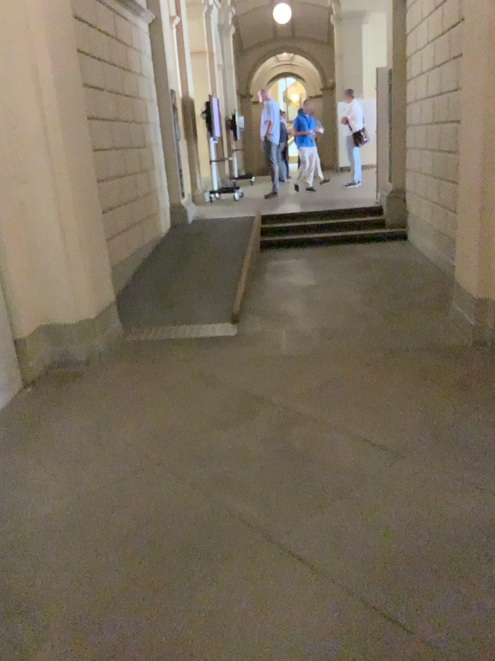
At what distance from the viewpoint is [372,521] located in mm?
2274

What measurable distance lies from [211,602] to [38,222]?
2.74 metres

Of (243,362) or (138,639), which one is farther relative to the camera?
(243,362)

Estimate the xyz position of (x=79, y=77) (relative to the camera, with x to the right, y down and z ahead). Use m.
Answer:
(-1.19, -1.79, 4.05)

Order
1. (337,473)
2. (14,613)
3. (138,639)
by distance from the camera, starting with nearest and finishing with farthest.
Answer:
(138,639) < (14,613) < (337,473)

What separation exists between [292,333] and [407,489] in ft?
7.07

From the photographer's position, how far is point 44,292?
394 centimetres

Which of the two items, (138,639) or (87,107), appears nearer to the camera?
(138,639)

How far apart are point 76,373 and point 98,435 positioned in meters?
0.99

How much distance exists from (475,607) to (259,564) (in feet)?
2.36

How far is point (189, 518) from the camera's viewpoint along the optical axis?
2378 millimetres

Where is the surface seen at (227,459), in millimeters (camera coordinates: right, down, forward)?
(-97, 624, 2803)

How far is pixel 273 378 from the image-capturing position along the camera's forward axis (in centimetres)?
370

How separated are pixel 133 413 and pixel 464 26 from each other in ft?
10.5

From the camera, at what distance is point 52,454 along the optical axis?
117 inches

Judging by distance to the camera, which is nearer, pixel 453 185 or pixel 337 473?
pixel 337 473

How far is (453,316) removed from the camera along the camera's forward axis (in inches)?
174

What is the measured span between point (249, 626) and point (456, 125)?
3.95 m

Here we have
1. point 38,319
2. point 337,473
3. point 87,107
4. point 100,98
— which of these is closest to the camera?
point 337,473

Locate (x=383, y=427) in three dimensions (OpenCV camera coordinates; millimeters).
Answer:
(702, 500, 2992)

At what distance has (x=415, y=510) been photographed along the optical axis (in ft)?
7.62

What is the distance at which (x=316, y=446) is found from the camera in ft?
9.39

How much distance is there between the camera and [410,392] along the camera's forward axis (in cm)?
337
